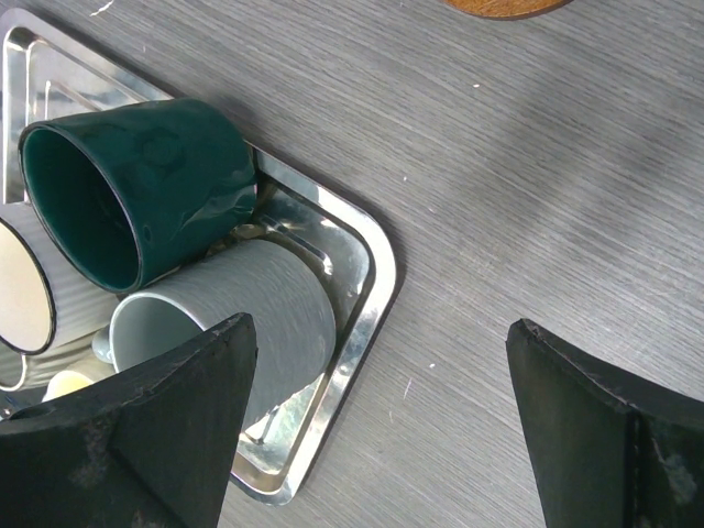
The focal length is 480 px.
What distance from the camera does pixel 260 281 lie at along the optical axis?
0.262 m

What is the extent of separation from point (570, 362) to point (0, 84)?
45.1 centimetres

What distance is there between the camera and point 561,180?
211mm

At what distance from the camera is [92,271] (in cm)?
27.0

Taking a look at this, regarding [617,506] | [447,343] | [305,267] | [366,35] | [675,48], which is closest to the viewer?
[617,506]

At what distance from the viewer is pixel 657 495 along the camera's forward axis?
6.3cm

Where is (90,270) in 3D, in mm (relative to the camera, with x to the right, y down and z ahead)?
(-141, 3, 270)

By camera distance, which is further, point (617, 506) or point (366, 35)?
point (366, 35)

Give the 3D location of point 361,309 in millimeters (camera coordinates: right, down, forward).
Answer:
(6, 27, 280)

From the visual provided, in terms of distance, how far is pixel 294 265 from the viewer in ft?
0.929

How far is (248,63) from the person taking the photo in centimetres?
27.7

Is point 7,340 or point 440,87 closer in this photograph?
point 440,87

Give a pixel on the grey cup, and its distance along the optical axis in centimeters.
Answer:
(260,296), 25.4 centimeters

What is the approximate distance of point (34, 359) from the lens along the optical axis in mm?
342

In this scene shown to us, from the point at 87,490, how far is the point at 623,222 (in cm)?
21.3

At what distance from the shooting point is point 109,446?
75mm

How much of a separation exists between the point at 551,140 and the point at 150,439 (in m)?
0.195

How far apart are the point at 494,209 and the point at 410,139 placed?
5.5cm
